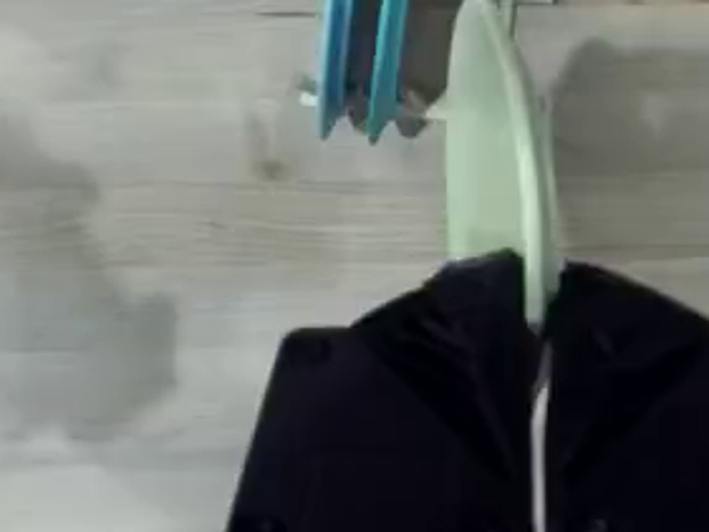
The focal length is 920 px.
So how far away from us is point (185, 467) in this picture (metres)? 0.547 metres
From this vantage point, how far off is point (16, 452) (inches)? 22.3 inches
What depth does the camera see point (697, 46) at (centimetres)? 46.1 centimetres
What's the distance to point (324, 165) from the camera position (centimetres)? 51.1 centimetres
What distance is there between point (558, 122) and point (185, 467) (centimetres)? 28.2 centimetres
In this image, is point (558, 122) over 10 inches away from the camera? yes
